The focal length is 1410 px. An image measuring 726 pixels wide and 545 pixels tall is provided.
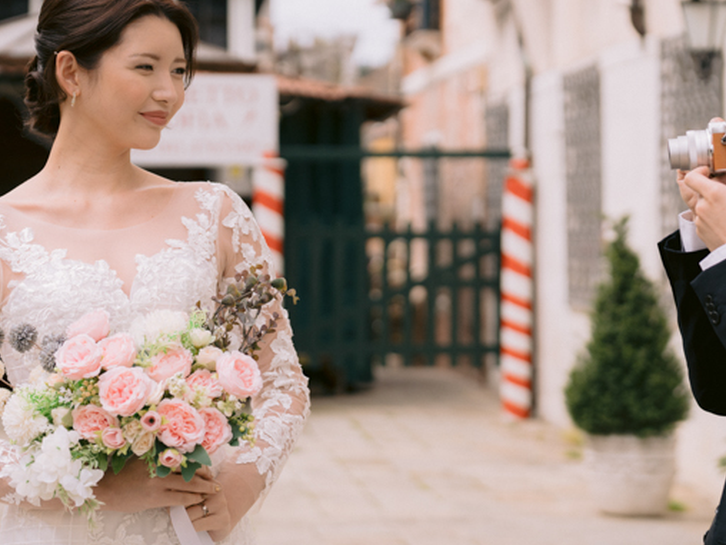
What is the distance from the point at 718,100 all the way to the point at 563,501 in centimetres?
252

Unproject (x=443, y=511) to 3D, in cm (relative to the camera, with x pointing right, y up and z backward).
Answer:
(46, -136, -806)

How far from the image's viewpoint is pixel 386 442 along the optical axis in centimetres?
1070

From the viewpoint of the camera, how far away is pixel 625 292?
7783 mm

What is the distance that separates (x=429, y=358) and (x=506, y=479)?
17.9 feet

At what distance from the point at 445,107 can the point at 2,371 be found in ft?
49.2

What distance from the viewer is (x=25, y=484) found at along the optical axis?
7.71 feet

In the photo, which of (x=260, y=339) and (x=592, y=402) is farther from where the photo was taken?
(x=592, y=402)

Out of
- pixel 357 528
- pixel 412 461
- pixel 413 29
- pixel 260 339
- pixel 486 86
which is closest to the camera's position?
pixel 260 339

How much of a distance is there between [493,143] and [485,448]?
4.53 metres

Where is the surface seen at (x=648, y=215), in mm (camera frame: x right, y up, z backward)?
(1917, 383, -9389)

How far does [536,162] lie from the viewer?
1234 centimetres

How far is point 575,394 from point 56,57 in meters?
5.54

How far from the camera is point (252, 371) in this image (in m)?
2.38

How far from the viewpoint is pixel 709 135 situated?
206 centimetres

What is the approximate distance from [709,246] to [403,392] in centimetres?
1196

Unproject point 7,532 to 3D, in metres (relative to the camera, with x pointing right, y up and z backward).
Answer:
(-0.64, -0.47, -2.60)

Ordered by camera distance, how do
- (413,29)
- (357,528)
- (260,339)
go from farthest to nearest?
(413,29), (357,528), (260,339)

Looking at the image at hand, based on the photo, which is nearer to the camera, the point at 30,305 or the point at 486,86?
the point at 30,305

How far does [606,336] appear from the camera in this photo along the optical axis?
302 inches

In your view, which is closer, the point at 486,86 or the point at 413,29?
the point at 486,86

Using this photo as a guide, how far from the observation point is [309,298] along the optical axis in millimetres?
12654

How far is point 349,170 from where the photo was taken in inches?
554
